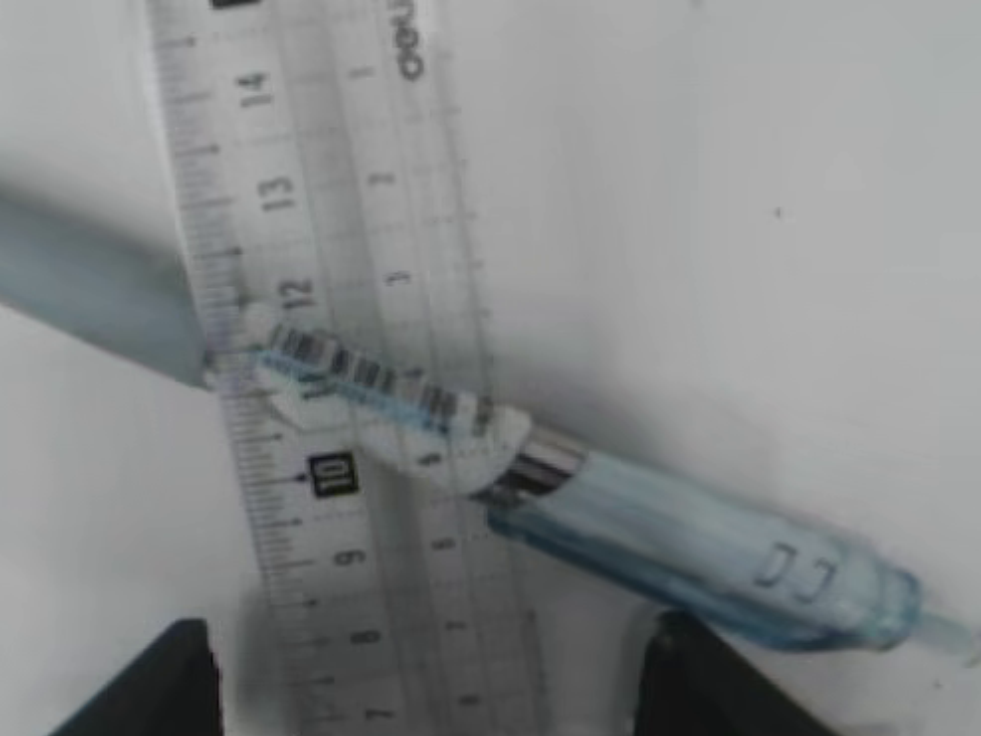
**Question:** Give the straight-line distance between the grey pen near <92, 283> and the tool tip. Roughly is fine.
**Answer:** Approx. 6 cm.

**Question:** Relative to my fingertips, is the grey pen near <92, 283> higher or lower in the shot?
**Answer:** Higher.

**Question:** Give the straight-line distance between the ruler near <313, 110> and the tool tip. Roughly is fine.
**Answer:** Approx. 6 cm.

